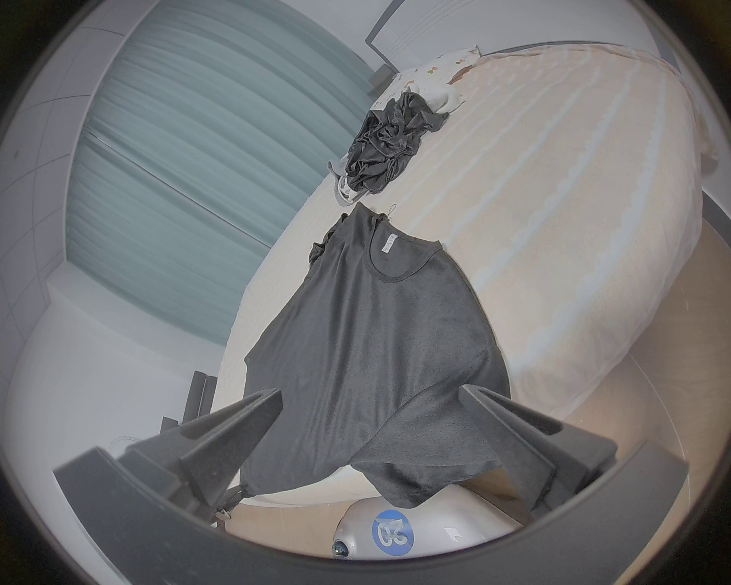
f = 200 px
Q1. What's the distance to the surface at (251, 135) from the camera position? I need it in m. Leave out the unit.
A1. 1.118

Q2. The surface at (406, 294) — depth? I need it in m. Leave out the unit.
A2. 0.236

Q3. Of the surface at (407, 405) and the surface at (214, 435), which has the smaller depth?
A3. surface at (214, 435)

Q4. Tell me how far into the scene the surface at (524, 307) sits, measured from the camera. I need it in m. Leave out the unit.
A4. 0.135

